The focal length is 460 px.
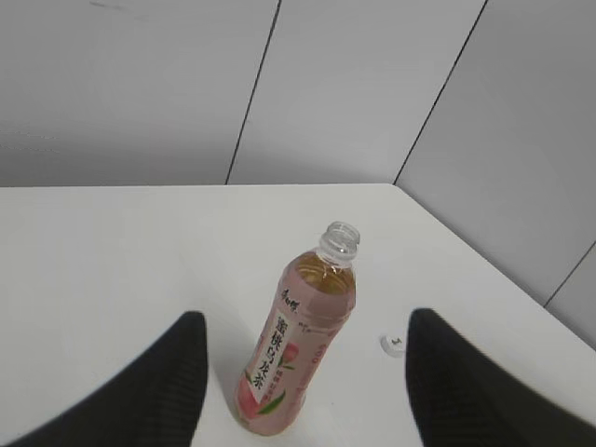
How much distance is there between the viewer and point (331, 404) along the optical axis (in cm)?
43.5

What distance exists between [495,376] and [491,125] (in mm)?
775

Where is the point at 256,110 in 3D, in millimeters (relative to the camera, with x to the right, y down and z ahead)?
(-65, -154, 724)

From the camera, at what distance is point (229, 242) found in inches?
23.44

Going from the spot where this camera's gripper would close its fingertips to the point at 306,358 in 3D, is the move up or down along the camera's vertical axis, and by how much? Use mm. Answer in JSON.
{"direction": "down", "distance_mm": 80}

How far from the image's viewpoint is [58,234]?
0.509 meters

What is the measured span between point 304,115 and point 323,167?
0.127 meters

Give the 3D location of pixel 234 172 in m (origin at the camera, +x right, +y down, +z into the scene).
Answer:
(-0.108, -0.059, 0.776)

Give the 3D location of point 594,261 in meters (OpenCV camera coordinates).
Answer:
(0.420, 0.076, 0.655)

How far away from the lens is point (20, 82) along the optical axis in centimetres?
55.1

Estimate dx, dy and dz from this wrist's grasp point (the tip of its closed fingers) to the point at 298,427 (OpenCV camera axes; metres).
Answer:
(-0.002, 0.158, 0.284)

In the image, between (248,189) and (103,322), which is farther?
(248,189)

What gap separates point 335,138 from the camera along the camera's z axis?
833 mm

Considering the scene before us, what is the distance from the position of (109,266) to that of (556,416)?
48.6 centimetres

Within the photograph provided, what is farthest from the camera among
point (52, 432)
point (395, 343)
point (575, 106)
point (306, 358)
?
point (575, 106)

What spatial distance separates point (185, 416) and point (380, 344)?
1.496ft

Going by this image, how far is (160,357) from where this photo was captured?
3.64 inches

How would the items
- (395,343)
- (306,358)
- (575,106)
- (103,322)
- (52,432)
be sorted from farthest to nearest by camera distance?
(575,106), (395,343), (103,322), (306,358), (52,432)

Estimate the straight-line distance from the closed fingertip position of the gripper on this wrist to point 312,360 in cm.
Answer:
24.8

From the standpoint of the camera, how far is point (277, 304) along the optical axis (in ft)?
1.131

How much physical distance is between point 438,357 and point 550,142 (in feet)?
2.333

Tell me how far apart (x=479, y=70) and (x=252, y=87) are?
0.400 metres

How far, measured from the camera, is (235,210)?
0.663 m

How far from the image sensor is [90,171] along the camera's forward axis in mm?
658

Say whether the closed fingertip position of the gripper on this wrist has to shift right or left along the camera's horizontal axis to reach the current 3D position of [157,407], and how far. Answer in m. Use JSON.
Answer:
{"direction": "left", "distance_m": 0.028}

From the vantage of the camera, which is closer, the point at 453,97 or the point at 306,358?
the point at 306,358

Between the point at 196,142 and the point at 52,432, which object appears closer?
the point at 52,432
